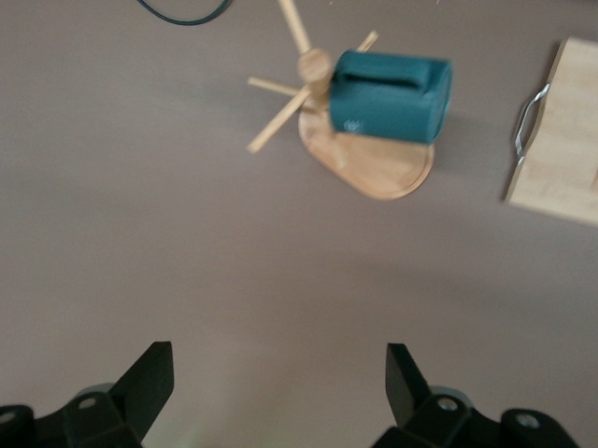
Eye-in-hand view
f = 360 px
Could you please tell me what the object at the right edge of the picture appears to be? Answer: A wooden board with a metal handle
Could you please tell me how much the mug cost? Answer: I'm sorry, but the mug's price can't be told from the photo.
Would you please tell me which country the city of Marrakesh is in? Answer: Morocco
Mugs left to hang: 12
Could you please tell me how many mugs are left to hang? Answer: There are 12 mugs left to hang.
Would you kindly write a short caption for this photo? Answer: A teal mug hangs on a wooden rack as a robot gripper looks on.
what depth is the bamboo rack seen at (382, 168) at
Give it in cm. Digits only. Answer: 57
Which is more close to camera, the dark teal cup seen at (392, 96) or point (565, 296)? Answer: dark teal cup seen at (392, 96)
